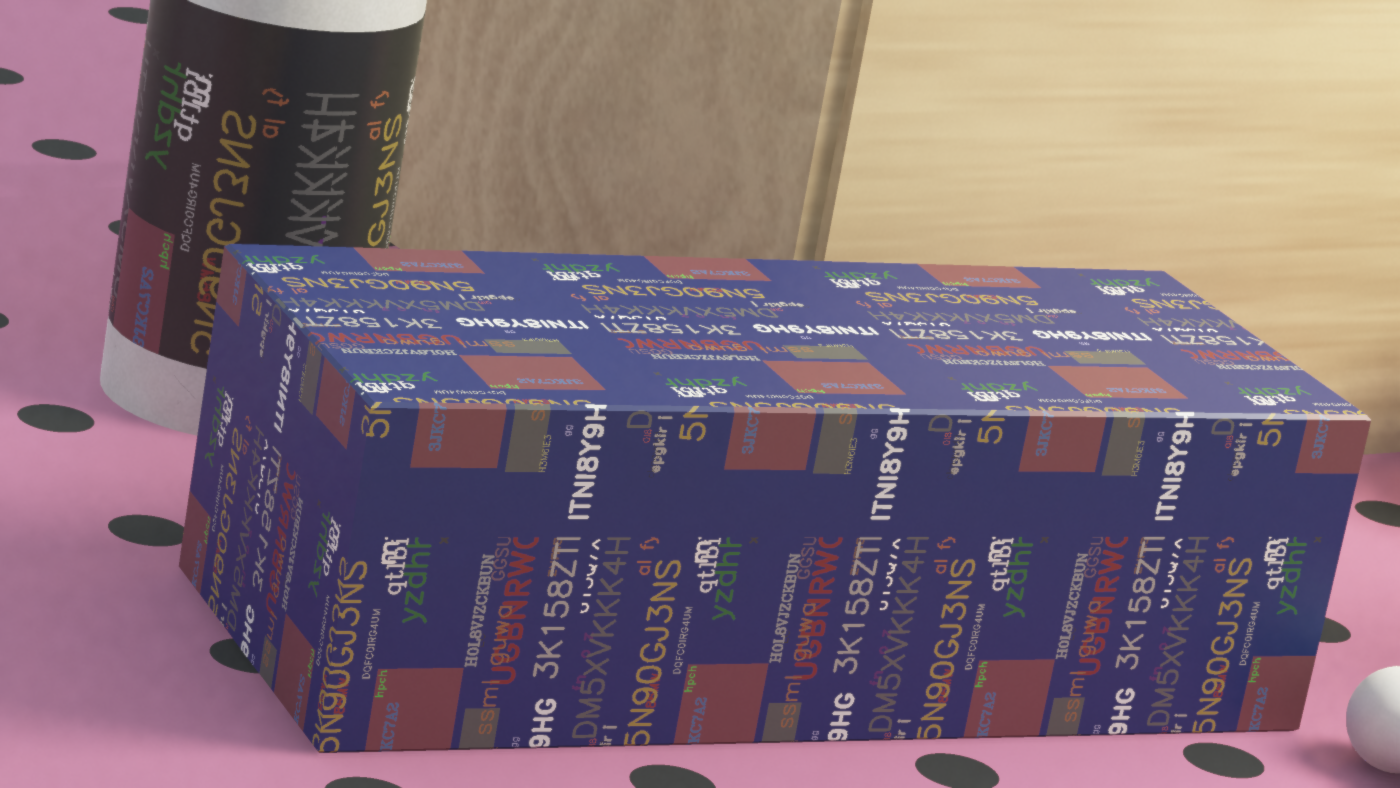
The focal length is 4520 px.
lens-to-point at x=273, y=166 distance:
92.4 cm
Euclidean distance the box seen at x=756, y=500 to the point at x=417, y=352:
6.7 cm
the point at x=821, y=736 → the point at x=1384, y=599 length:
17.9 cm
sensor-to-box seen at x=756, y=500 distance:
82.1 cm
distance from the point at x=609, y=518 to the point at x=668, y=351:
4.1 cm
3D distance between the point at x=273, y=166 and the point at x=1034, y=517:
18.2 cm
